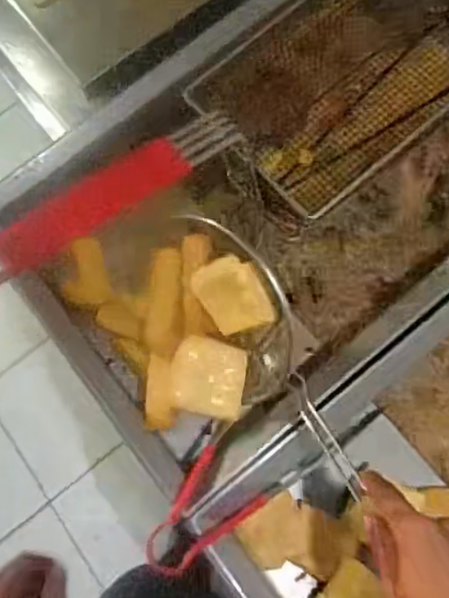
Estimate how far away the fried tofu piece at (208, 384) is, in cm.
61.3
